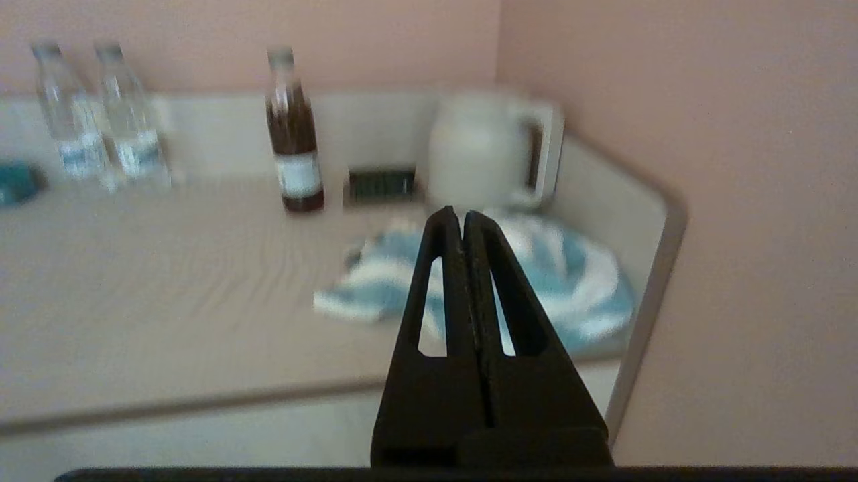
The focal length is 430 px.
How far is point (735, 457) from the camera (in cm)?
32.8
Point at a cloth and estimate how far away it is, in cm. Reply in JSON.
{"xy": [373, 278], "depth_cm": 45.5}
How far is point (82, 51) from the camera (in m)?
0.69
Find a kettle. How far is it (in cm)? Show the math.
Position in the image: (484, 142)
Opposite edges: (429, 147), (558, 162)
Size in the image = √((558 − 429)² + (162 − 147)²) = 130 px
Real size ≈ 17.1 cm
Distance from the camera = focal length × real size ÷ size in the image = 430 × 17.1 ÷ 130 = 56.6 cm
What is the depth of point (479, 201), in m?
0.56
